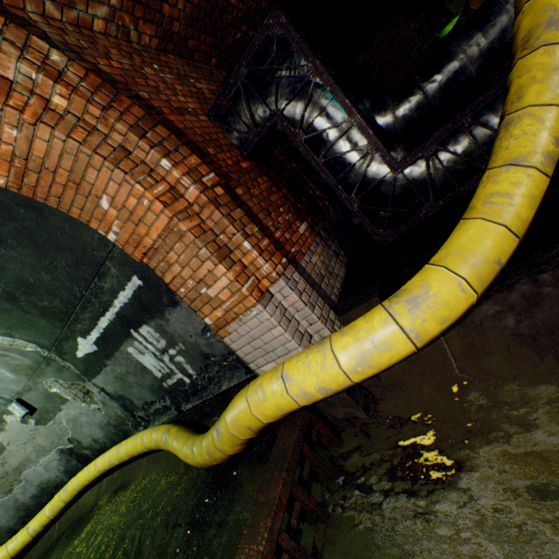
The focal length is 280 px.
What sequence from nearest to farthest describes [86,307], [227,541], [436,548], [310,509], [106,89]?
[436,548], [310,509], [106,89], [227,541], [86,307]

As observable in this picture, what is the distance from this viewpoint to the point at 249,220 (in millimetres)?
2754

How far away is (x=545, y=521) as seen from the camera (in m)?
1.49

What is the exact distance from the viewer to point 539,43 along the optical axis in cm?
204

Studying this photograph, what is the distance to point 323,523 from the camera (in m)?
2.10

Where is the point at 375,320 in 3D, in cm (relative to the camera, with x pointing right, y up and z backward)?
(69, -29, -200)

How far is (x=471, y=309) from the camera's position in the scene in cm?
233

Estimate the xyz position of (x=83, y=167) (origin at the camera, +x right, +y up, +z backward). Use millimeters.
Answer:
(-1472, 842, -2098)

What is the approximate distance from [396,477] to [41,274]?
4.86 m

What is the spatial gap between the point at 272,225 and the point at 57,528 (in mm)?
8999

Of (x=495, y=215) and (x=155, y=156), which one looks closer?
(x=495, y=215)

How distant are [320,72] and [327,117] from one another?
0.43 m

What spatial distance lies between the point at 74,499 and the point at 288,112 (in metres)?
9.61

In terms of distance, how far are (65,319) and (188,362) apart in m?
2.27

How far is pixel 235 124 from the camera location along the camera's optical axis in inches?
139

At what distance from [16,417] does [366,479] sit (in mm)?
8476

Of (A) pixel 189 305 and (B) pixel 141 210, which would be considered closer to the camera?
(B) pixel 141 210

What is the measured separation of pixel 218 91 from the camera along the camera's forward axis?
14.0 feet

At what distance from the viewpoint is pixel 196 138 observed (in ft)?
10.1

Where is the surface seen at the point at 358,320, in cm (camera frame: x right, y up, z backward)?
(60, -31, -213)

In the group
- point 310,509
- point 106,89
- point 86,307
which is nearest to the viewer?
point 310,509

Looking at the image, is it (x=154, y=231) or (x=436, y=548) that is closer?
(x=436, y=548)

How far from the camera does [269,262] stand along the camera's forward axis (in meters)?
2.62
